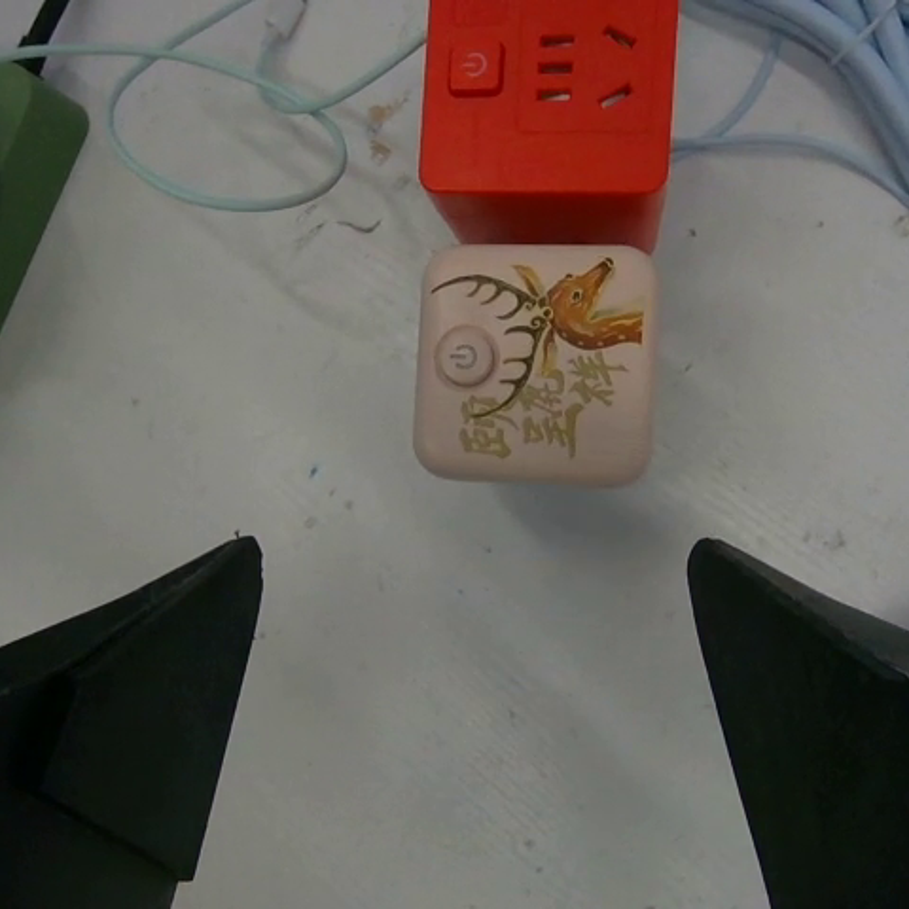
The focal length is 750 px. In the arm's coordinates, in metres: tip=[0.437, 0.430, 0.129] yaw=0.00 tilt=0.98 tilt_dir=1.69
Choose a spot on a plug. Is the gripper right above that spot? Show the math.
Plug: pixel (548, 93)
Going straight down, the gripper lands at: (530, 548)
Offset right in the picture ≈ 0.014 m
Offset up in the picture ≈ 0.106 m
Picture right, in the arm's axes = (cos(yaw), sin(yaw)) = (cos(0.00), sin(0.00)) = (1.000, 0.000)
Picture up, in the arm's axes = (-sin(yaw), cos(yaw)) = (0.000, 1.000)
Move = offset right × picture right + offset up × picture up = 0.014 × (1.000, 0.000) + 0.106 × (0.000, 1.000) = (0.014, 0.106) m
New position = tip + move = (0.437, 0.430) + (0.014, 0.106) = (0.451, 0.536) m
Length of the move = √(0.014² + 0.106²) = 0.107 m
Lined up (within 0.02 m)? 0.107 ≥ 0.02, so no
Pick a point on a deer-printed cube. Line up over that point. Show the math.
Deer-printed cube: pixel (534, 389)
Going straight down, the gripper lands at: (530, 548)
Offset right in the picture ≈ 0.010 m
Offset up in the picture ≈ 0.038 m
Picture right, in the arm's axes = (cos(yaw), sin(yaw)) = (cos(0.00), sin(0.00)) = (1.000, 0.000)
Picture up, in the arm's axes = (-sin(yaw), cos(yaw)) = (0.000, 1.000)
Move = offset right × picture right + offset up × picture up = 0.010 × (1.000, 0.000) + 0.038 × (0.000, 1.000) = (0.010, 0.038) m
New position = tip + move = (0.437, 0.430) + (0.010, 0.038) = (0.447, 0.468) m
Length of the move = √(0.010² + 0.038²) = 0.039 m
Lined up before moving (within 0.02 m)? 0.039 ≥ 0.02, so no
